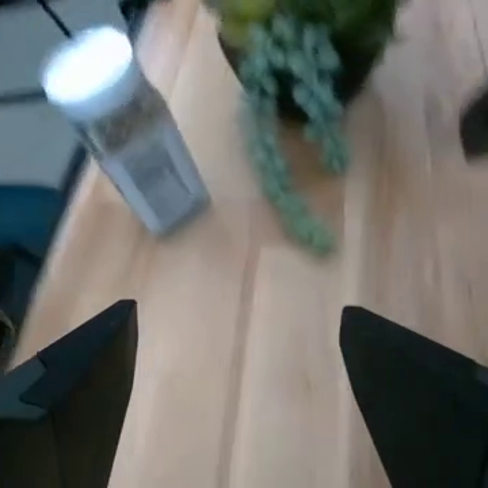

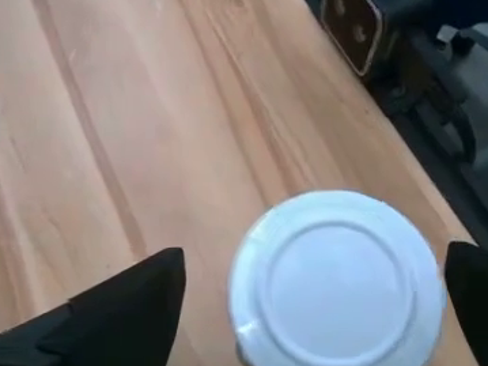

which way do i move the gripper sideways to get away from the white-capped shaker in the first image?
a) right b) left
a
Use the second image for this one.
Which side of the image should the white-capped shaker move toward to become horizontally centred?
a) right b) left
b
